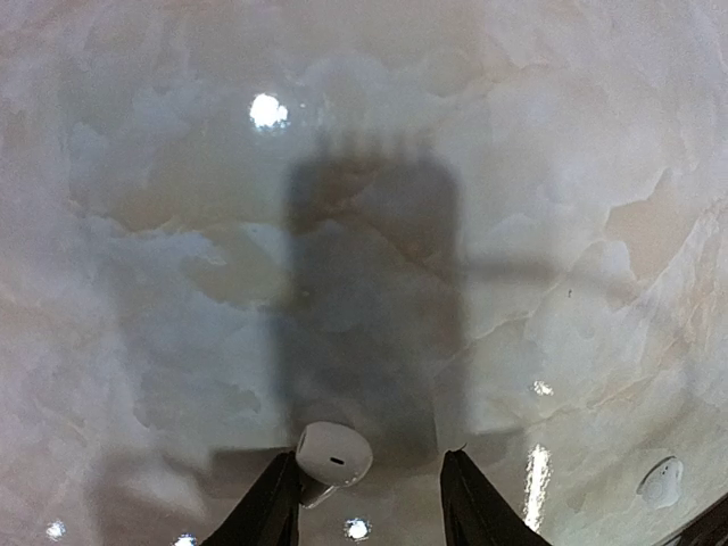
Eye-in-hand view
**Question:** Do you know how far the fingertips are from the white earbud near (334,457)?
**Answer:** It measures 0.5 in.

